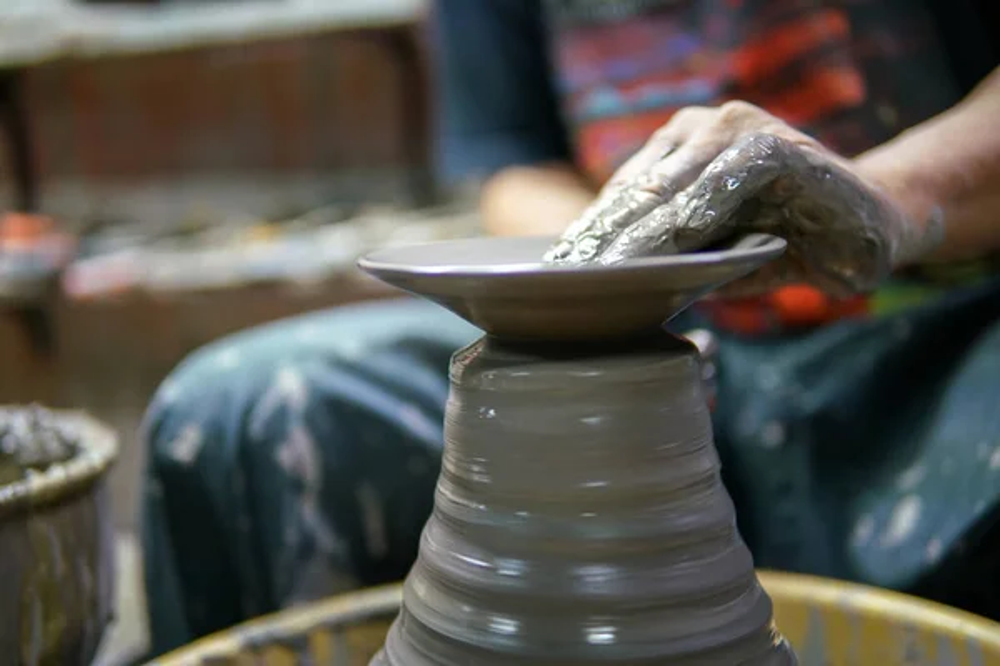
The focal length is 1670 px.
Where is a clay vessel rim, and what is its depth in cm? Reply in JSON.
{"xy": [535, 267], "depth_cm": 65.7}
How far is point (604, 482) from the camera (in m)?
0.673
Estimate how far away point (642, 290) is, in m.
0.662
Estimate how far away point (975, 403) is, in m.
0.929
